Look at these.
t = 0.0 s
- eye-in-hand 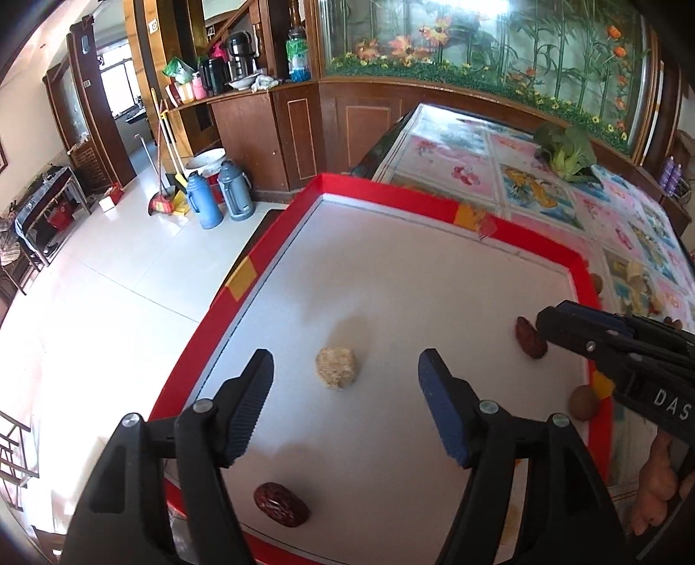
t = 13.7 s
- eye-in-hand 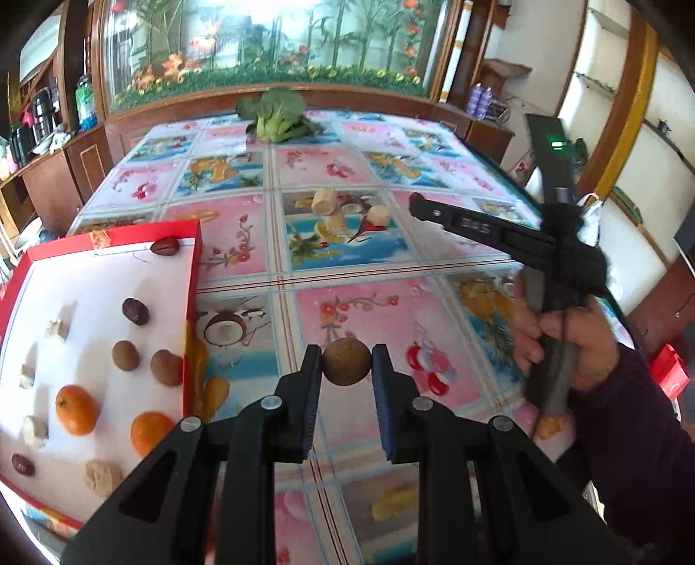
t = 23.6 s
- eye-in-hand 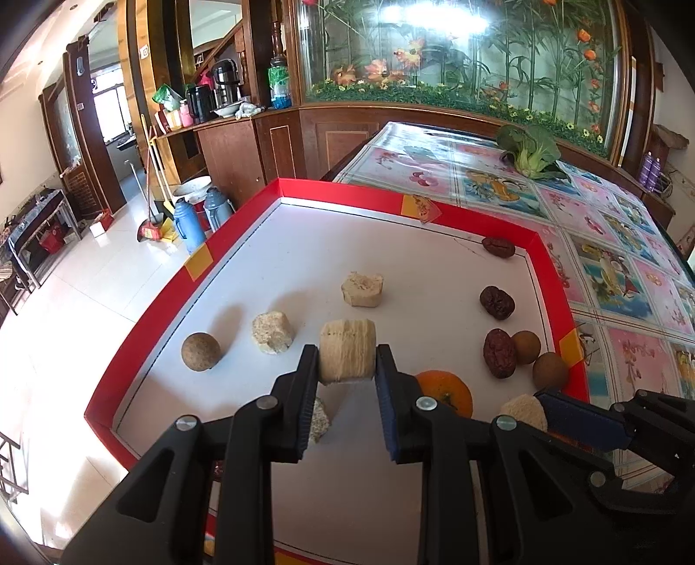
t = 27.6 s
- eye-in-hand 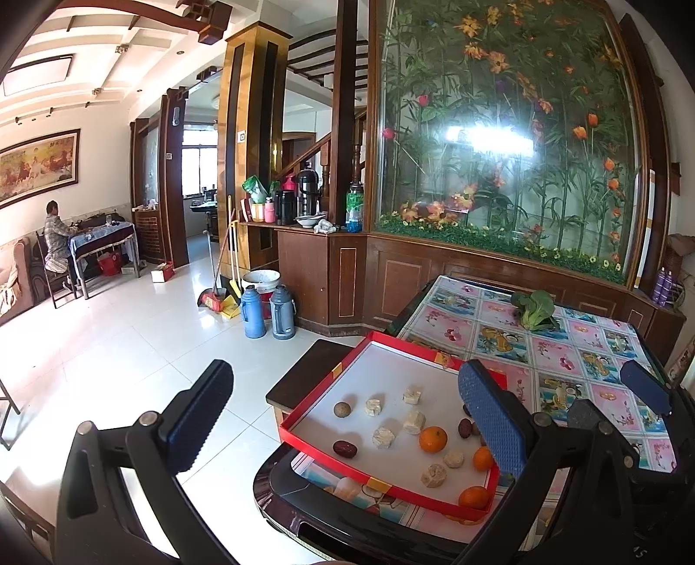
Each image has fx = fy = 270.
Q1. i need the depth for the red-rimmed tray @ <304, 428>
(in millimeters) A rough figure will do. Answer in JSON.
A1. {"answer_mm": 304}

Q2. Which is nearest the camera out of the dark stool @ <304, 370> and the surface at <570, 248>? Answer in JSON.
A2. {"answer": "dark stool @ <304, 370>"}

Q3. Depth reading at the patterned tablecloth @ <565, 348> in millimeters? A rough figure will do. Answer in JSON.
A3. {"answer_mm": 471}

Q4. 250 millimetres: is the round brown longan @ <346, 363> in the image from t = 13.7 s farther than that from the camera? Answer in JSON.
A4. {"answer": false}

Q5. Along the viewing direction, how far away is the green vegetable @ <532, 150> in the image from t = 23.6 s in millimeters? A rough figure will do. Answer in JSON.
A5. {"answer_mm": 335}

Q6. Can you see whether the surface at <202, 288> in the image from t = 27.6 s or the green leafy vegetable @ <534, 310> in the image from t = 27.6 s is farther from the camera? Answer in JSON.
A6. {"answer": "surface at <202, 288> in the image from t = 27.6 s"}

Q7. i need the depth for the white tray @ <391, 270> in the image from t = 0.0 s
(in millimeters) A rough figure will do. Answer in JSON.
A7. {"answer_mm": 191}

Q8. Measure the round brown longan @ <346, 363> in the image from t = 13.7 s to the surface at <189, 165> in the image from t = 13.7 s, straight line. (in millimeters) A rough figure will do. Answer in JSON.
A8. {"answer_mm": 400}

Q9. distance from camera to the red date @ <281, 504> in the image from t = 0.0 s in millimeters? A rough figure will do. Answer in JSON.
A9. {"answer_mm": 88}

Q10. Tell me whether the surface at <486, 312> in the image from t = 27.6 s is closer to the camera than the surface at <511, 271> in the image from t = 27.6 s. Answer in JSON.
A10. {"answer": true}

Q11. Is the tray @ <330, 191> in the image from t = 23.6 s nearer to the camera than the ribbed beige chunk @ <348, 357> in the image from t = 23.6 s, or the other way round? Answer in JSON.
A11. {"answer": "ribbed beige chunk"}

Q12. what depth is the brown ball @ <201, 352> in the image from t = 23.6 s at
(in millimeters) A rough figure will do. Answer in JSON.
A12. {"answer_mm": 126}

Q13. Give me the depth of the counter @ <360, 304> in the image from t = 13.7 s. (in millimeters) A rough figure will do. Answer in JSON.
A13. {"answer_mm": 218}

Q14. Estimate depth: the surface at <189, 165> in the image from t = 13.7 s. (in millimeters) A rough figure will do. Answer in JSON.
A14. {"answer_mm": 336}

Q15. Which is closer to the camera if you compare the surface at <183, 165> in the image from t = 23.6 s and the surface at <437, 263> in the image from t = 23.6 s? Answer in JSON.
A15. {"answer": "surface at <437, 263> in the image from t = 23.6 s"}

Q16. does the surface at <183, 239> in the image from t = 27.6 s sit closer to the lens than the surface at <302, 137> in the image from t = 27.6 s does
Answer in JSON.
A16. {"answer": true}

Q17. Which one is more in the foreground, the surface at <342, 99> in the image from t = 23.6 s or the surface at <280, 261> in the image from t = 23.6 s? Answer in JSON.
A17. {"answer": "surface at <280, 261> in the image from t = 23.6 s"}

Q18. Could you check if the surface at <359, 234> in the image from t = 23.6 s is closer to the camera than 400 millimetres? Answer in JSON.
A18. {"answer": true}

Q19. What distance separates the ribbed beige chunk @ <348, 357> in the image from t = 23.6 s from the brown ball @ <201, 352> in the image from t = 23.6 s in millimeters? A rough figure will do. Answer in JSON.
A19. {"answer_mm": 82}

